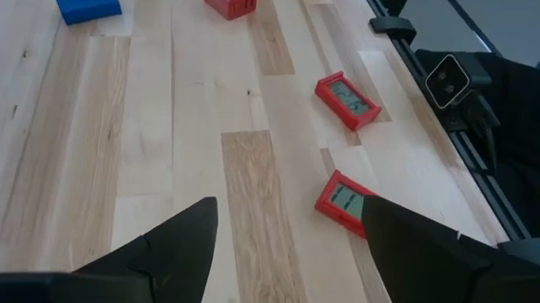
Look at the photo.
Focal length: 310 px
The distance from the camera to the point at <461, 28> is 2.114 metres.
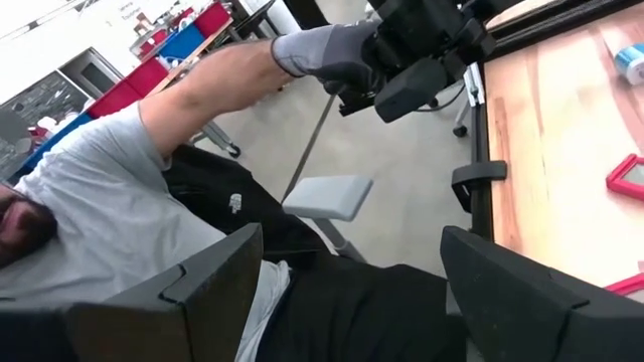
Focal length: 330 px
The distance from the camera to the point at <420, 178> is 1.705 metres.
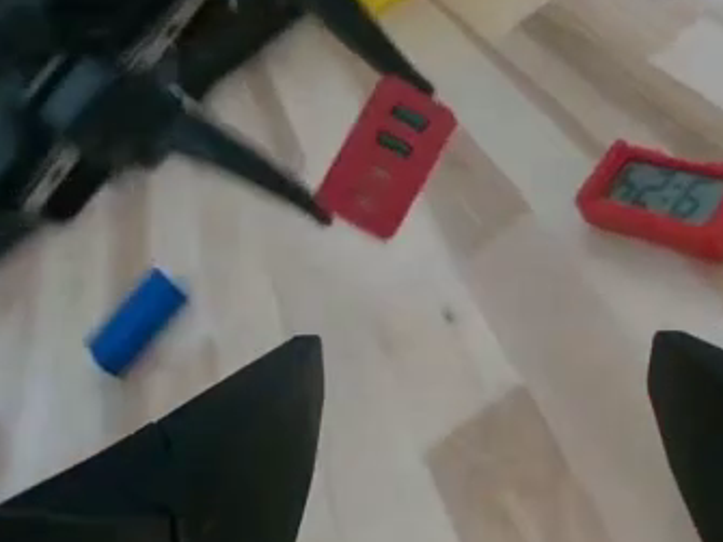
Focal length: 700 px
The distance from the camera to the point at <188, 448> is 0.070 metres.
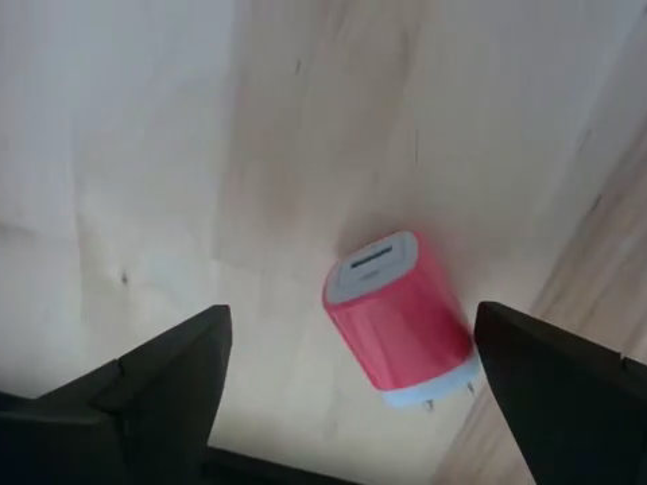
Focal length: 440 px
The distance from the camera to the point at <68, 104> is 0.117 metres.
